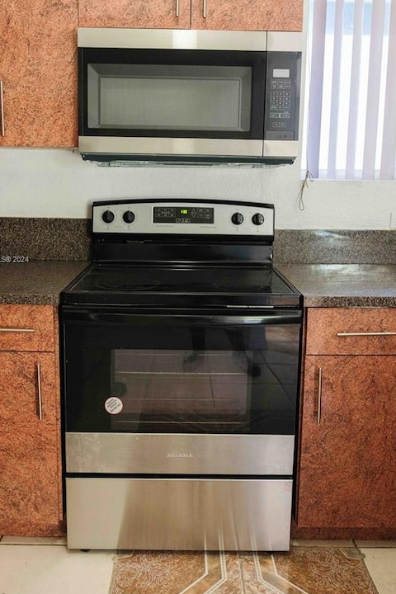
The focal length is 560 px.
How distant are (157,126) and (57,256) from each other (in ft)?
2.36

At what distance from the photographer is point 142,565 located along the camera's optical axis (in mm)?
1878

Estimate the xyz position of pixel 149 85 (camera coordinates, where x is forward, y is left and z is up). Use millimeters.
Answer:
(1889, 167, 731)

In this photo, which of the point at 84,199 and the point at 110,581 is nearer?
the point at 110,581

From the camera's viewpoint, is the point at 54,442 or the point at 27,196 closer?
the point at 54,442

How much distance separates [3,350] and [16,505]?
1.74ft

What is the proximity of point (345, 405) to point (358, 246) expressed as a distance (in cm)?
75

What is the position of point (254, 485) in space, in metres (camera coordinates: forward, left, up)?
(1.89, -0.18, -0.62)

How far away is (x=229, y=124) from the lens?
1.91m

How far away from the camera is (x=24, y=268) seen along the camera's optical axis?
2.14m

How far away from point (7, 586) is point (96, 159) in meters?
1.45

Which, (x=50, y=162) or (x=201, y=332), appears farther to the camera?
(x=50, y=162)

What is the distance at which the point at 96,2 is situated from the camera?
6.05 ft

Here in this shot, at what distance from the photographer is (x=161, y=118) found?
1904mm

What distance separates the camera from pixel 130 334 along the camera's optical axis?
5.83 ft

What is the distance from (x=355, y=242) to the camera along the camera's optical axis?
2311 millimetres

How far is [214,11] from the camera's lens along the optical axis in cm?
186

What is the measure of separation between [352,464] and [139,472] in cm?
70

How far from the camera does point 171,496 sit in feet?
6.20

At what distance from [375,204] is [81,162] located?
1.23m

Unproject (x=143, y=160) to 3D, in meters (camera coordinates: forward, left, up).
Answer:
(2.00, 0.20, 0.49)
